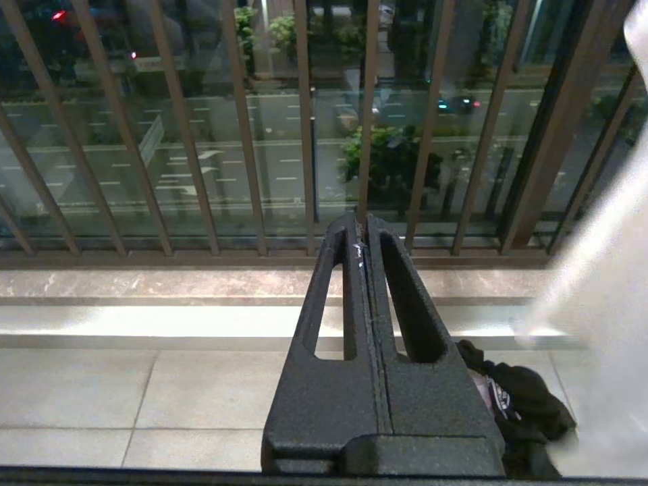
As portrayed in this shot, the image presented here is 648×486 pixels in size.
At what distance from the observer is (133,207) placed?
1.08 m

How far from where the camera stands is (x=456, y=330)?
1233 millimetres

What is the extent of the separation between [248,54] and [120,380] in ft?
3.15

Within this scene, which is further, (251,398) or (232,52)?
(251,398)

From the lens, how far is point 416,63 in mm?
825

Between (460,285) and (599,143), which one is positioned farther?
(460,285)

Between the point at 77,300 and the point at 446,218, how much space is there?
3.178 feet

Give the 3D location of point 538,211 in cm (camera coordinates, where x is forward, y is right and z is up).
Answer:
(107.4, 52.0, 7.7)

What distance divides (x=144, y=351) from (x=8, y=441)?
389 mm

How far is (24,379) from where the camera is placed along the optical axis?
4.104 feet

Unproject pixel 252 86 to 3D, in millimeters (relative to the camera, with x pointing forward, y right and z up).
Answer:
(855, -138, 303)

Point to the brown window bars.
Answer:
(239, 128)

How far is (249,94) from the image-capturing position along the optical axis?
34.11 inches

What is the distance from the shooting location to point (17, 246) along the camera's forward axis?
118.5 cm

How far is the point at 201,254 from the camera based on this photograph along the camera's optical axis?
3.773ft

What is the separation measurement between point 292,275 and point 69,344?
0.73m

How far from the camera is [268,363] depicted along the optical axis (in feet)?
4.18
